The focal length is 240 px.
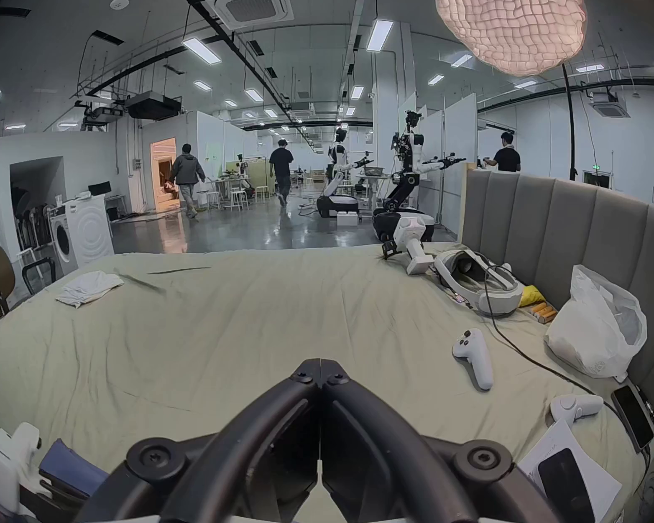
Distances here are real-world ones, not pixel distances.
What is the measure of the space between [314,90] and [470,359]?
318.41 inches

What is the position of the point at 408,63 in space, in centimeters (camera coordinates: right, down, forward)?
(207.4, -493.9, 435.7)

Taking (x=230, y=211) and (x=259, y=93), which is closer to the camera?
(x=230, y=211)

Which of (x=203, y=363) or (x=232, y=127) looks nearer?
(x=203, y=363)

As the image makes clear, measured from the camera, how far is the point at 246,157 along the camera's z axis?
640.1 cm

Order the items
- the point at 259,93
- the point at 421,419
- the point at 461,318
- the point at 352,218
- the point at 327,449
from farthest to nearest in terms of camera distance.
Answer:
1. the point at 259,93
2. the point at 352,218
3. the point at 461,318
4. the point at 421,419
5. the point at 327,449

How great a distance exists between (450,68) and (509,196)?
7.382m

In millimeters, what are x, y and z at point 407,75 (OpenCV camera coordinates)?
(2036, -4614, 4497)

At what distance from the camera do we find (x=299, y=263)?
83.8 centimetres

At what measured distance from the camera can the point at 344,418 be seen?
2.55 inches

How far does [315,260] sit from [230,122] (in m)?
7.466

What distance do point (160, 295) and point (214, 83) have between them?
7.704 meters

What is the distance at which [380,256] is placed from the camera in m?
0.890

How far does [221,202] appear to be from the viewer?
563.8 cm

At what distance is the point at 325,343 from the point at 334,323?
0.071 m

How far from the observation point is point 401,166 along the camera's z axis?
2542 mm

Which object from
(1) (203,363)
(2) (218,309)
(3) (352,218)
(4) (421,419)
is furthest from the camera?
(3) (352,218)

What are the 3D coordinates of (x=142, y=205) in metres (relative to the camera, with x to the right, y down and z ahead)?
(-5.635, -1.704, 5.688)

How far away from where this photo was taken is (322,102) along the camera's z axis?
20.900 ft

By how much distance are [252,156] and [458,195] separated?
596.1 cm

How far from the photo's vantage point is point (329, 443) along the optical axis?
72mm

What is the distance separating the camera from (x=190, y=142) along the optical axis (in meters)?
5.548

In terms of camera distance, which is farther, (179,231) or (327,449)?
(179,231)
